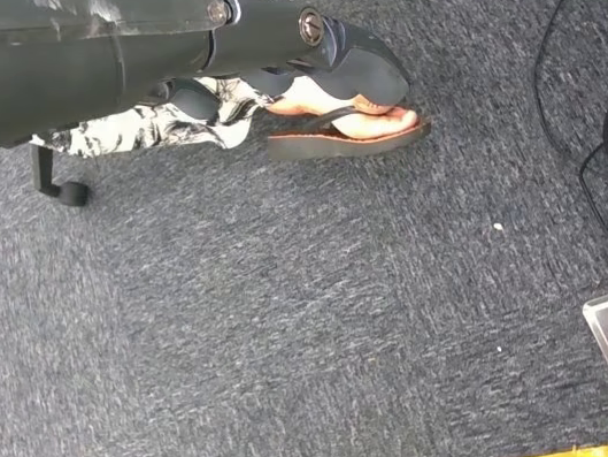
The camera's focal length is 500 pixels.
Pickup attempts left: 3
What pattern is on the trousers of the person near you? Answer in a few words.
Black and white print
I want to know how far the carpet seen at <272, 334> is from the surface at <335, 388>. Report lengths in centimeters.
12.0 cm
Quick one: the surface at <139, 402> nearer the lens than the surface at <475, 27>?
nope
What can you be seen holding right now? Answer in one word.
Nothing
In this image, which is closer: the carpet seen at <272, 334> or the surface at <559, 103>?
the surface at <559, 103>
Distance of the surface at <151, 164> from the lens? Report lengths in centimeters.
88.4 cm
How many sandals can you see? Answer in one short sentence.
I can see one sandal.
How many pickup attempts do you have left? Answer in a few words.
3 attempts
